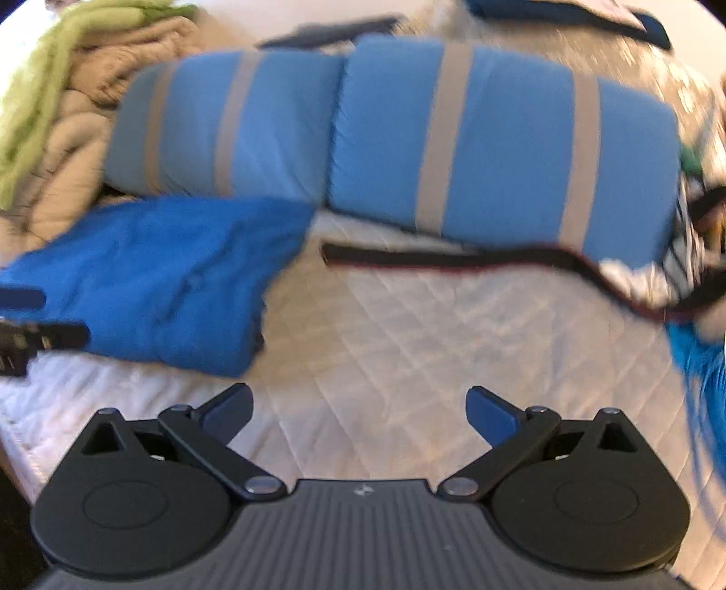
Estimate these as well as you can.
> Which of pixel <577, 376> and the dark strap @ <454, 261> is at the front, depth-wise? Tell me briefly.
From the camera's viewpoint, the closer of pixel <577, 376> and the dark strap @ <454, 261> is pixel <577, 376>.
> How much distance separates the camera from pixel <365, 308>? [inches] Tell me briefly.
From the lens, pixel <365, 308> is about 15.5 inches away.
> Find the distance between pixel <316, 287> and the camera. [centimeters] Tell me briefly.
Measured from the camera, pixel <316, 287> is 42.3 centimeters away.
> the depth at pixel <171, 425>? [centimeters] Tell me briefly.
In this image, the depth of pixel <171, 425> is roughly 7.5 centimeters.
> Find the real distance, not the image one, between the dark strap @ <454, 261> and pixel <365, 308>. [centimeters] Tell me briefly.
The Euclidean distance from the dark strap @ <454, 261> to pixel <365, 308> measures 15.0 centimeters.
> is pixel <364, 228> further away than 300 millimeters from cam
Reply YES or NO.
YES
